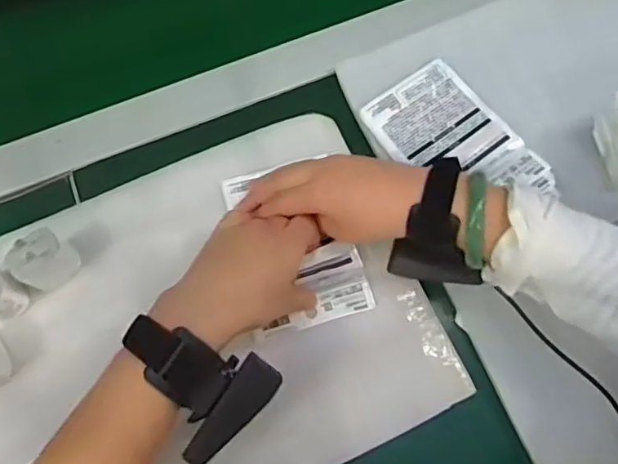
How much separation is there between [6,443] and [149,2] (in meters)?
0.59

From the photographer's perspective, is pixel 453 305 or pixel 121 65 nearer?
pixel 453 305

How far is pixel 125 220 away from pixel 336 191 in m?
0.19

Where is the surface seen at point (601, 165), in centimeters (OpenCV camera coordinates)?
(24.5, -6.0, 49.7)

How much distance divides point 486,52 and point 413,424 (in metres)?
0.34

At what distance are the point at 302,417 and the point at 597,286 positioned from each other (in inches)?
9.06

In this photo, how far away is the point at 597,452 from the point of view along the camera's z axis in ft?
1.45

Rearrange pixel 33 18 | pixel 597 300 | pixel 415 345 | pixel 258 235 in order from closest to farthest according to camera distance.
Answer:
pixel 597 300 < pixel 258 235 < pixel 415 345 < pixel 33 18

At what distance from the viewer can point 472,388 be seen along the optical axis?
46.3 cm

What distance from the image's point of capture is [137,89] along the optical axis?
0.82 m

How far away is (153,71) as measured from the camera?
81.8cm

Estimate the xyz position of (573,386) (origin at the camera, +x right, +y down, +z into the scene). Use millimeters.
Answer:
(188, 106, 449)

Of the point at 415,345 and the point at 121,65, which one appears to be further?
the point at 121,65

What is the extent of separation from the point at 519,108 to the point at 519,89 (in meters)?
0.02

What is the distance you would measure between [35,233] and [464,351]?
34.4 centimetres

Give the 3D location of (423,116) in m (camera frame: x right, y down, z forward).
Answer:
(0.102, -0.107, 0.518)

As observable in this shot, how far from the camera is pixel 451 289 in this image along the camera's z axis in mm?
480

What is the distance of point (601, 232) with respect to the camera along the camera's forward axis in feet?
1.30

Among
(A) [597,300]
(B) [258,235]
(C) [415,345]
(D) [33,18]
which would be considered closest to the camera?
(A) [597,300]

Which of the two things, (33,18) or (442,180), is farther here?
(33,18)

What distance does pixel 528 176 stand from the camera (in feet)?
1.64

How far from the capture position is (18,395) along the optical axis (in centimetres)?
45.4

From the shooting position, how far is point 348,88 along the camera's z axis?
1.729 ft
